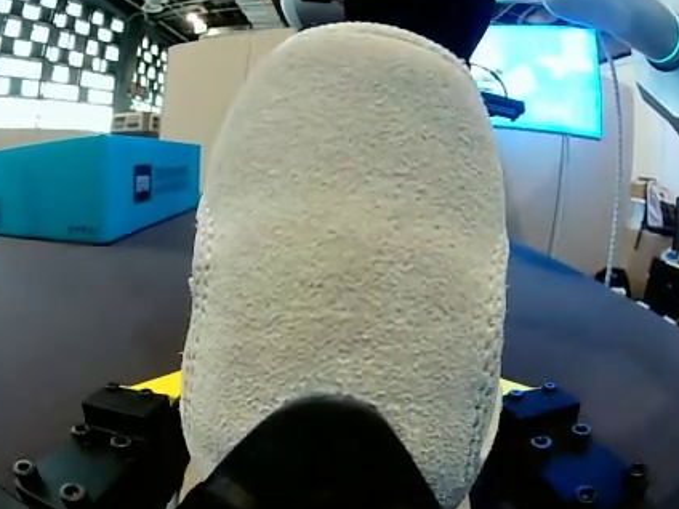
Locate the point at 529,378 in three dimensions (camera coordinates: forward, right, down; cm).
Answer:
(16.7, 11.1, 7.4)

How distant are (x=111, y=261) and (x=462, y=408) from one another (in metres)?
0.36

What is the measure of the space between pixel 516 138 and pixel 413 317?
243.9 centimetres

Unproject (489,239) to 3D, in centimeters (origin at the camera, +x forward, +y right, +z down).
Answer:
(8.1, 3.8, -0.4)

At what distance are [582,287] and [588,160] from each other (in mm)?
2398

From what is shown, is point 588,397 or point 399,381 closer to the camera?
point 399,381

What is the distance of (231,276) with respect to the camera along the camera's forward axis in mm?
76

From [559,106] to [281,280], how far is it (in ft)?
6.48

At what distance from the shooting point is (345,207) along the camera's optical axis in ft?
0.25

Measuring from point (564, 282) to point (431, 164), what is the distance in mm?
370

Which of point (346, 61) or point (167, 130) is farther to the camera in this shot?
point (167, 130)

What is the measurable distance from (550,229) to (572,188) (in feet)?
1.21

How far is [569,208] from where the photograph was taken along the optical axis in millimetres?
2097

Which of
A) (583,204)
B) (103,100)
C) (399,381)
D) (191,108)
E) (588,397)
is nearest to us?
(399,381)

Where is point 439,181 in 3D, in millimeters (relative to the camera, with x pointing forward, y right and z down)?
(78, 24, -18)

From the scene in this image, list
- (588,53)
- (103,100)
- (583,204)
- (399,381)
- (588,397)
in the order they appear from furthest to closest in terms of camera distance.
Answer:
(103,100), (583,204), (588,53), (588,397), (399,381)

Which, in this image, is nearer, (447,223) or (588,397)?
(447,223)

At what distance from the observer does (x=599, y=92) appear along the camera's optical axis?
48.95 inches

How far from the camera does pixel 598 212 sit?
2.06m

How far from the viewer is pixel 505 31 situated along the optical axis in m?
1.49

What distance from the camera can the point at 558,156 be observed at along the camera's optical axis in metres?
2.01

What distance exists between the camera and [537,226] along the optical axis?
7.120ft

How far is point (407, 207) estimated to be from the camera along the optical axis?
0.253ft
